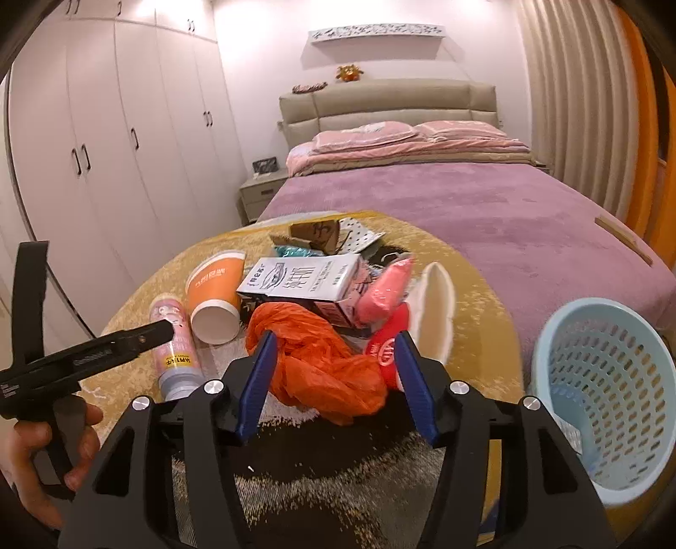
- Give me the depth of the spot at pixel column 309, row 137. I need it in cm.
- About 192.3 cm.
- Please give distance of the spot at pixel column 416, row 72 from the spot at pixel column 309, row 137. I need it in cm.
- It's about 113.4 cm.
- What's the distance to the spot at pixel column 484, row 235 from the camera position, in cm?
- Maybe 67.8 cm.
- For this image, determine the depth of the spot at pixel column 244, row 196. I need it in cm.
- 211.2 cm from the camera.
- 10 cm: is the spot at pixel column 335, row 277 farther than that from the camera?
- yes
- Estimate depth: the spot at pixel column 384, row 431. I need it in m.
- 0.156 m from the camera.
